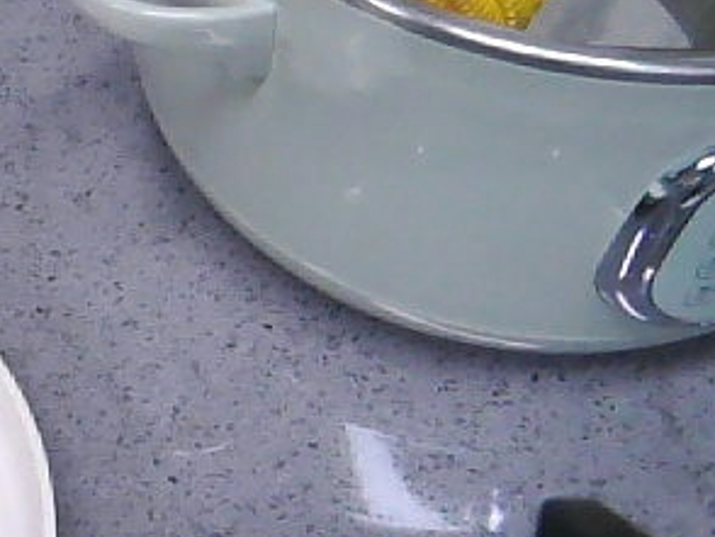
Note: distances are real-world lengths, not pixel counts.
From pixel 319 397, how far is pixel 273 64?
11.1 centimetres

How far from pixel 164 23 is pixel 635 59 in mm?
99

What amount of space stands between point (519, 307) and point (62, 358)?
0.133 meters

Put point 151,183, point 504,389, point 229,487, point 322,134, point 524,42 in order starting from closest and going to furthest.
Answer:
point 524,42, point 322,134, point 229,487, point 504,389, point 151,183

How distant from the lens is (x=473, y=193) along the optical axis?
287mm

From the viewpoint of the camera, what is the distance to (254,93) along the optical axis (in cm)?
29.8

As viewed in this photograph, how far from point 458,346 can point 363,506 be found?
0.060 metres

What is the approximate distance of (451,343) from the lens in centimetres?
36.8

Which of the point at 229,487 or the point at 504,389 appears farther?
the point at 504,389

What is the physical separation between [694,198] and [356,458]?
0.394 feet

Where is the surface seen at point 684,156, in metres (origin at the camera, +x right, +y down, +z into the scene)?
(0.069, -0.024, 0.274)

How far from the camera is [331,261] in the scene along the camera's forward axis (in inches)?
12.84

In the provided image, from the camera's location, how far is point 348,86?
0.907ft

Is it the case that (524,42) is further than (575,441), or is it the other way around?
(575,441)

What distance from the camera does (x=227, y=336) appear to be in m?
0.362

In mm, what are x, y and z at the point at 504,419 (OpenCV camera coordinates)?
(42, 44, 357)

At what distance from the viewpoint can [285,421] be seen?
1.144 ft

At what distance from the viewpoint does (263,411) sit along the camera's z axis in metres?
0.349

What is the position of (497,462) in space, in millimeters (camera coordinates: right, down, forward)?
(39, 55, 350)

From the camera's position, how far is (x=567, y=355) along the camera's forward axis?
370mm

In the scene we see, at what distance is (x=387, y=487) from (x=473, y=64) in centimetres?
13.4

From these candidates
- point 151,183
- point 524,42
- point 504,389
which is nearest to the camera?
point 524,42

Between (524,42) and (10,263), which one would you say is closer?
(524,42)
